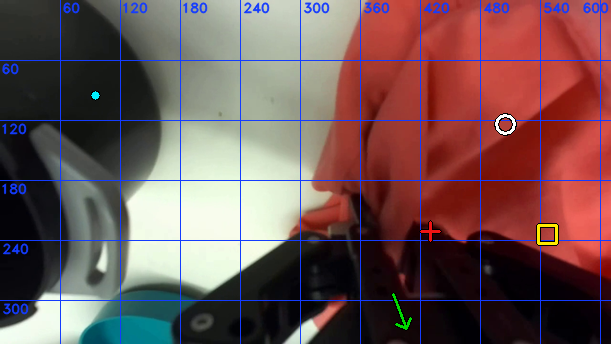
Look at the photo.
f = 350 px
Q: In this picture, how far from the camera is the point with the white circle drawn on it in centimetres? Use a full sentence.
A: The point with the white circle drawn on it appears at a camera distance of 15.0 cm.
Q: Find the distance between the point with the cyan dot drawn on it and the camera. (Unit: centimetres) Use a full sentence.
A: The point with the cyan dot drawn on it sits 12.0 cm from the camera.
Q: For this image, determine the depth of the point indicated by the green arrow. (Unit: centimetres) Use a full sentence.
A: The point indicated by the green arrow lies at roughly 7.4 cm from the camera.
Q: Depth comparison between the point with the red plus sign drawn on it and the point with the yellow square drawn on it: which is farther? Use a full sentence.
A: Checking the point with the red plus sign drawn on it against the point with the yellow square drawn on it, the farther from the camera turns out to be the point with the yellow square drawn on it.
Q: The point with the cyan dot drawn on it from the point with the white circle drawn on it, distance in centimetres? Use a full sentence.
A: Straight-line distance, the point with the cyan dot drawn on it to the point with the white circle drawn on it: 16.0 cm.
